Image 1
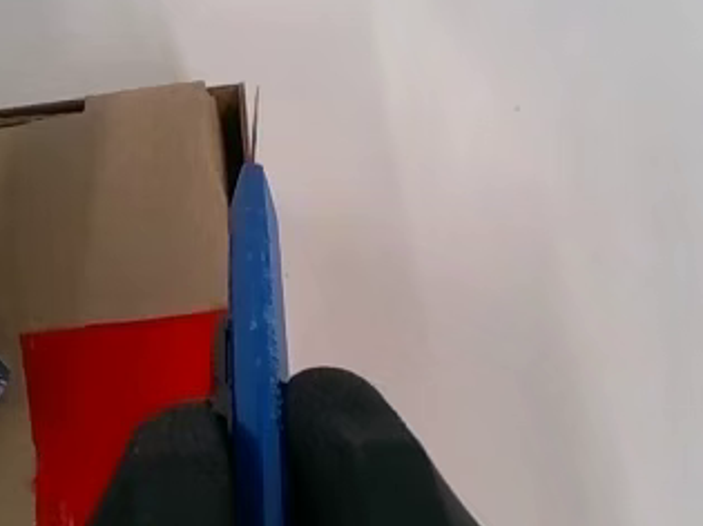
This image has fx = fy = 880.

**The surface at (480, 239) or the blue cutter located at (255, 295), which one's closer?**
Pretty sure it's the blue cutter located at (255, 295).

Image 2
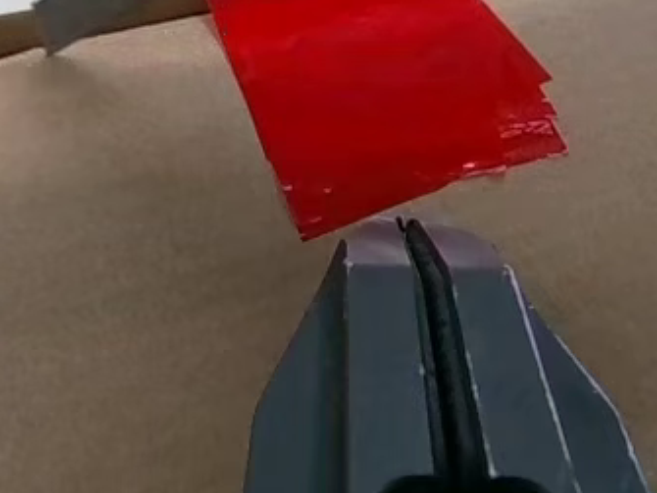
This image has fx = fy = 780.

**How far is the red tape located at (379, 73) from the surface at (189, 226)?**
roughly 45 millimetres

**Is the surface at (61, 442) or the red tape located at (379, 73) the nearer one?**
The surface at (61, 442) is in front.

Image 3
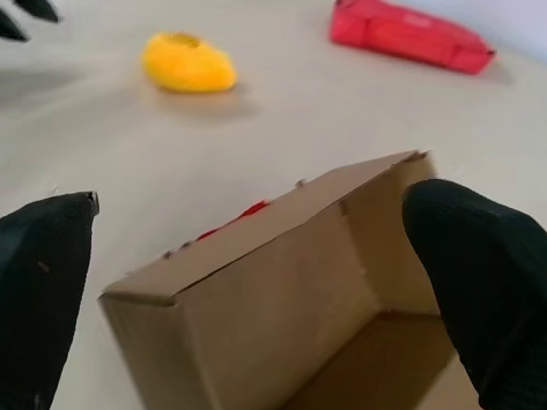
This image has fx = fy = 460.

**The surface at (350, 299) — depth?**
254 millimetres, roughly.

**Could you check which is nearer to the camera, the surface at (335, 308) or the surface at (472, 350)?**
The closer one is the surface at (472, 350).

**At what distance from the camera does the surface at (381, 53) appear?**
Its depth is about 674 millimetres.

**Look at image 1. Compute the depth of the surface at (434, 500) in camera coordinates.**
Around 67 millimetres.

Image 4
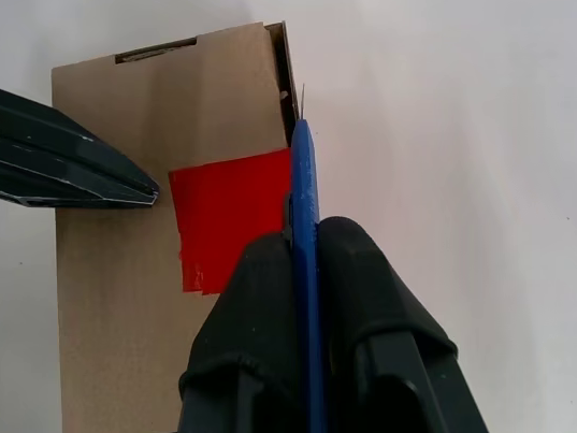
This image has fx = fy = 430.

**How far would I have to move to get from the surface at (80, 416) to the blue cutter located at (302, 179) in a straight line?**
About 104 millimetres apart.

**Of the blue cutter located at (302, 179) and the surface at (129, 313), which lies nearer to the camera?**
Looks like the blue cutter located at (302, 179).

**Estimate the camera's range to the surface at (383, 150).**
The depth is 211 millimetres.

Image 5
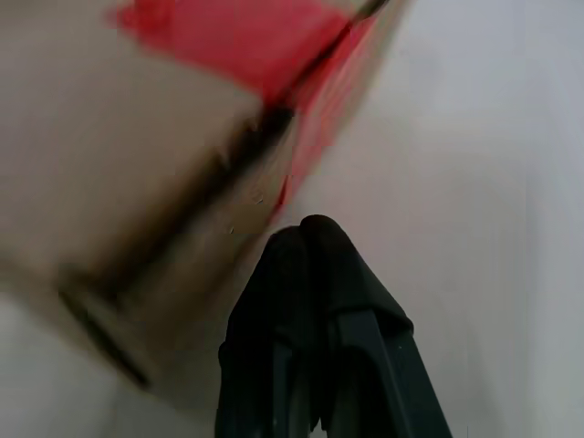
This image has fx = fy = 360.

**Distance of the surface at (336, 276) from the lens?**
67 millimetres or so.

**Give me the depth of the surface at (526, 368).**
About 114 millimetres from the camera.

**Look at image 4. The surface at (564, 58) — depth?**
Close to 209 millimetres.

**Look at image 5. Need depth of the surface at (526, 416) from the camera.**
Maybe 105 millimetres.

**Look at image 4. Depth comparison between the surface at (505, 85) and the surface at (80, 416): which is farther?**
I'd go with the surface at (505, 85).

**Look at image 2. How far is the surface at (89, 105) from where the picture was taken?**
It's 121 millimetres away.

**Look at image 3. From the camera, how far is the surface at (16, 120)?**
Somewhere near 385 millimetres.

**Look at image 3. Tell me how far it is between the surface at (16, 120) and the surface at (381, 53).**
Estimated: 507 millimetres.

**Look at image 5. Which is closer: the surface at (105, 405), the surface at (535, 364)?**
The closer one is the surface at (105, 405).

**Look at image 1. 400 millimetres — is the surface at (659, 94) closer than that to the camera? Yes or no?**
Yes.

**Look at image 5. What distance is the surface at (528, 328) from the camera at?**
That's 123 millimetres.

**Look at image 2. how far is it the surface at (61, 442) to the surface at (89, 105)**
Just about 53 millimetres.

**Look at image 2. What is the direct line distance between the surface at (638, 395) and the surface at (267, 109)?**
Just about 70 millimetres.

